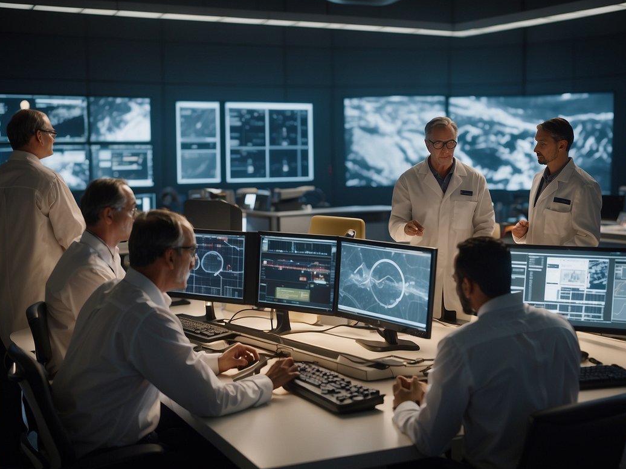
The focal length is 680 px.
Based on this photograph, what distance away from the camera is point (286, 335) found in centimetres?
280

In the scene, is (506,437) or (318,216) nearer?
(506,437)

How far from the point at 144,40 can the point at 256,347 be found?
7207 millimetres

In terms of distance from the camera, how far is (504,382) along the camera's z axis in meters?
1.72

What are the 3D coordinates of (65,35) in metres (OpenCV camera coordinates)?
(-3.08, -2.47, 8.47)

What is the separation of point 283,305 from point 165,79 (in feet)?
22.9

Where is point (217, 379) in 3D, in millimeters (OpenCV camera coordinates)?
(-283, 428, 2007)

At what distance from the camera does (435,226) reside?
3.67 metres

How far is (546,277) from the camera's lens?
2540 millimetres

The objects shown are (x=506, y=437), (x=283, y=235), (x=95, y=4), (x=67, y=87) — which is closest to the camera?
(x=506, y=437)

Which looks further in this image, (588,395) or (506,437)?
(588,395)

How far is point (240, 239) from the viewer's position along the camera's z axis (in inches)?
117

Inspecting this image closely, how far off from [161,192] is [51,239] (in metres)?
5.87

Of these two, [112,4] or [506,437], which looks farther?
[112,4]

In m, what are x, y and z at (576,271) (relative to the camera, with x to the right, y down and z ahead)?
(0.98, 0.14, 2.50)

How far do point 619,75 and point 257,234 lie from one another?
7.51 metres

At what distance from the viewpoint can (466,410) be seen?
1783 mm

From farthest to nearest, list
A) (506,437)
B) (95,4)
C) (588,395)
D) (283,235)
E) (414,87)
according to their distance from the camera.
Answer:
1. (414,87)
2. (95,4)
3. (283,235)
4. (588,395)
5. (506,437)

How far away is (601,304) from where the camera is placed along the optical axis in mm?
2481

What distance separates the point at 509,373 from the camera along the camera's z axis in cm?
171

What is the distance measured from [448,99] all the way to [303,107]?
2.19 meters

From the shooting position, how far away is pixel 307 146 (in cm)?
1002

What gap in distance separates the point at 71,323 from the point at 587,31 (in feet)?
27.7
